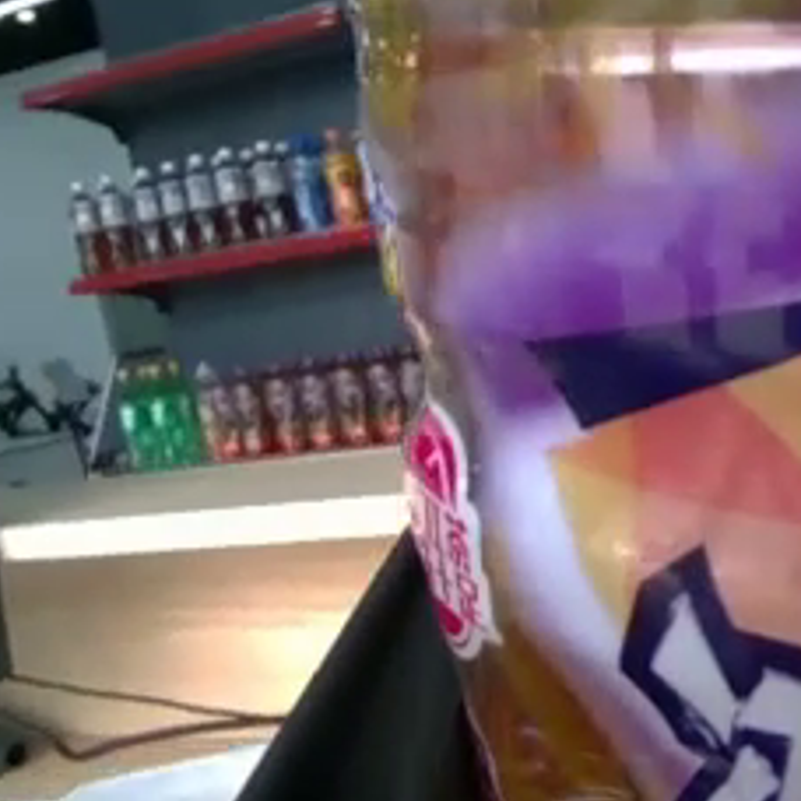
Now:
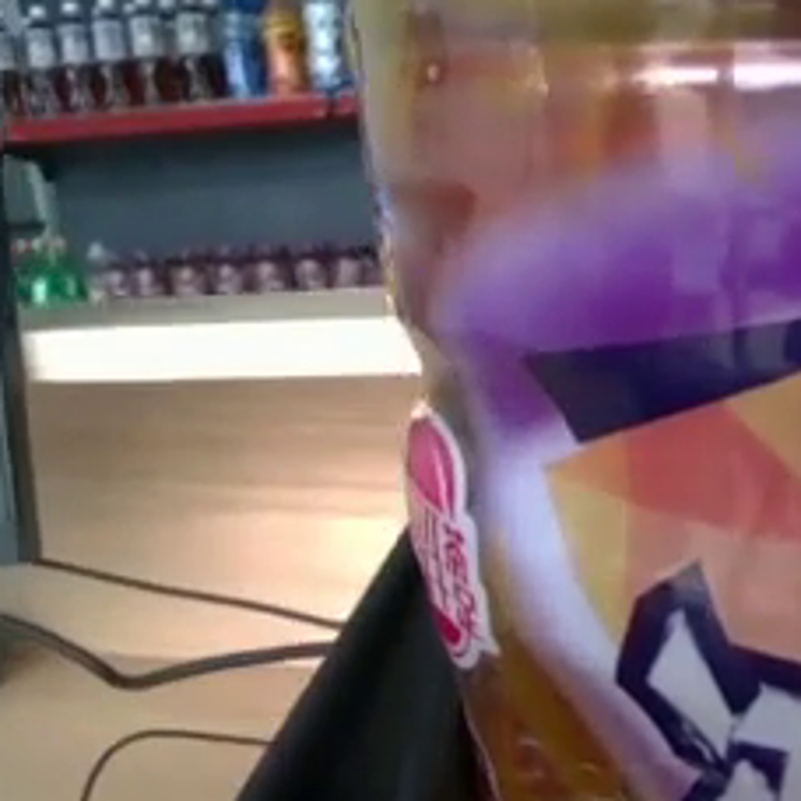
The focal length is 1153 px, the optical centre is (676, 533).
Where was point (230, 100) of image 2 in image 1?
[302, 233]
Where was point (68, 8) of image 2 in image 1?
[166, 168]
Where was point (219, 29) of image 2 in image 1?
[289, 173]
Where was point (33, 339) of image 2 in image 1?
[1, 532]
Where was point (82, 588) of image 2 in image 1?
[83, 689]
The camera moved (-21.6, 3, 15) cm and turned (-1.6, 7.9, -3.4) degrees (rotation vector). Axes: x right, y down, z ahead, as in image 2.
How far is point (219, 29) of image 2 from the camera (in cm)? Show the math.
Match in image 1: (289, 173)
Lens distortion: small
Corrected for the turn = (289, 173) rotated by (1.6, -7.9, 3.4) degrees = (123, 86)
Shift in x = 123 - 219 = -96 px
Pixels from centre = 123 - 676 = -553 px
Depth = (focal length * move right - pixels from centre * move ahead) / shift = (1153 * (-21.6) - (-553) * 15) / (-96) = (-24904.8 - (-8295)) / (-96) = -16609.8 / (-96) = 173.0 cm
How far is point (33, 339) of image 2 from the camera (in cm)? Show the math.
Match in image 1: (1, 532)
Lens distortion: small
Corrected for the turn = (1, 532) rotated by (1.6, -7.9, 3.4) degrees = (-231, 449)
Shift in x = -231 - 33 = -264 px
Pixels from centre = -231 - 676 = -907 px
Depth = (focal length * move right - pixels from centre * move ahead) / shift = (1153 * (-21.6) - (-907) * 15) / (-264) = (-24904.8 - (-13605)) / (-264) = -11299.8 / (-264) = 42.8 cm
